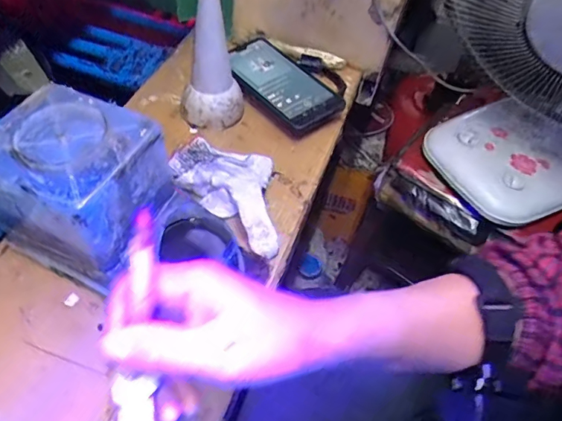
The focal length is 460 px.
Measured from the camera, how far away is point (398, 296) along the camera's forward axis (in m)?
0.289

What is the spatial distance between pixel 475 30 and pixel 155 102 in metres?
0.405

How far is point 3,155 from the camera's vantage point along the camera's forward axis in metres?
0.308

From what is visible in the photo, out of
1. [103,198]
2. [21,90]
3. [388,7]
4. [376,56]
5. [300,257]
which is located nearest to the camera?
[103,198]

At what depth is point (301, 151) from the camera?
49.4 centimetres

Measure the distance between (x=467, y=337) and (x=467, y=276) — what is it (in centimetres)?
4.2

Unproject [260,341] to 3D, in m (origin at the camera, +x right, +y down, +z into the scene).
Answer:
(-0.010, 0.064, 0.225)

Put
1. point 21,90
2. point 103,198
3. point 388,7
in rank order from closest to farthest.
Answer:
point 103,198 → point 21,90 → point 388,7

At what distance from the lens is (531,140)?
74.3 centimetres

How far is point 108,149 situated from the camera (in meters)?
0.319

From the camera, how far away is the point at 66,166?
1.006 ft

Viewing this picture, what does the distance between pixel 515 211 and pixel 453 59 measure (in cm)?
51.9

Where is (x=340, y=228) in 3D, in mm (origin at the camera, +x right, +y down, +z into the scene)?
(144, 45, 1137)

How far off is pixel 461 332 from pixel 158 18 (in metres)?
0.612

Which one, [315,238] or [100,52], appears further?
[315,238]

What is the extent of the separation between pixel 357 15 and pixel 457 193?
0.315 m

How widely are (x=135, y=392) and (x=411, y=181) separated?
615 millimetres

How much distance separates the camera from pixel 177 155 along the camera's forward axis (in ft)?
1.450

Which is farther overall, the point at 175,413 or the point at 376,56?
the point at 376,56

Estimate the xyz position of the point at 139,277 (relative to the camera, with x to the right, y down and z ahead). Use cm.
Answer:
(-6.7, 3.2, 21.6)

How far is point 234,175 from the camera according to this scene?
434mm

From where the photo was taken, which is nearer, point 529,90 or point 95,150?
point 95,150

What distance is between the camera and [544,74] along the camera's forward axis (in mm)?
548
